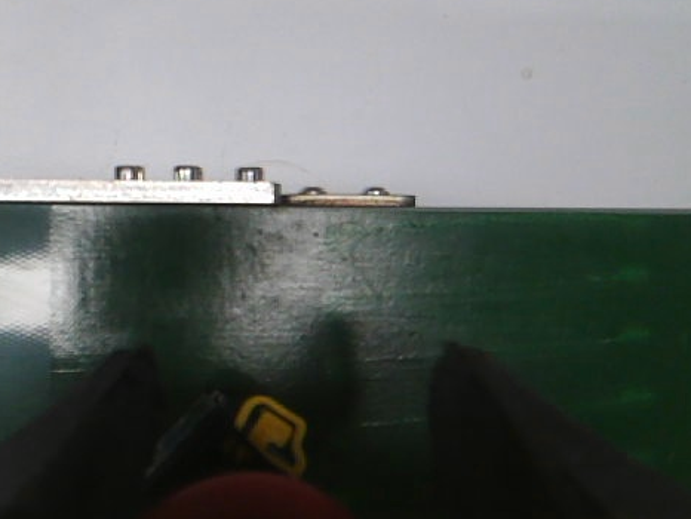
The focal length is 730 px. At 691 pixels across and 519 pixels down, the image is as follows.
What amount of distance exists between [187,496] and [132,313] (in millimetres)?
63

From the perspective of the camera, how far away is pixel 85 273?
15.8 cm

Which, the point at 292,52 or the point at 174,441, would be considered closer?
the point at 174,441

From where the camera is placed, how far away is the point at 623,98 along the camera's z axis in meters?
0.26

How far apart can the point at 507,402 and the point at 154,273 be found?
0.293 feet

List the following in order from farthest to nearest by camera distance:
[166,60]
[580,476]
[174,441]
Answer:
[166,60] → [174,441] → [580,476]

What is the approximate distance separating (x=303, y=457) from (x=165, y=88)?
128mm

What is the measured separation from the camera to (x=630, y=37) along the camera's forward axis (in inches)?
10.40

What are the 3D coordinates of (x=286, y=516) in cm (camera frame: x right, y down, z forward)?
(-0.8, 3.6, 10.3)

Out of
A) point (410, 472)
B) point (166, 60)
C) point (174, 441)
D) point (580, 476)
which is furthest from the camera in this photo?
point (166, 60)

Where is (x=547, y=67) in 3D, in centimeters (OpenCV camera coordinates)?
(7.0, -6.7, 25.7)

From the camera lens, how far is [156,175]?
22.9cm

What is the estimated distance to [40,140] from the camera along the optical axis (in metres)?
0.22

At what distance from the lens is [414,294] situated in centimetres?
17.3

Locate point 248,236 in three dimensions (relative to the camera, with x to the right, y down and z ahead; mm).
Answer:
(-22, -5, 165)

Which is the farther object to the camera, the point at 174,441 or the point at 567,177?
the point at 567,177

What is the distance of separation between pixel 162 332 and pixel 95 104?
9.9cm

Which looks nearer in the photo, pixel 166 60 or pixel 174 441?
pixel 174 441

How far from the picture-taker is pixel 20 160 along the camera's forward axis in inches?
8.65

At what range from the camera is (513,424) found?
0.10 meters

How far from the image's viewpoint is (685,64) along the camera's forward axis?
268mm

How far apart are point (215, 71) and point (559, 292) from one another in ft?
0.42

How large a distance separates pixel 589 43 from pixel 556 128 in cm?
3.3
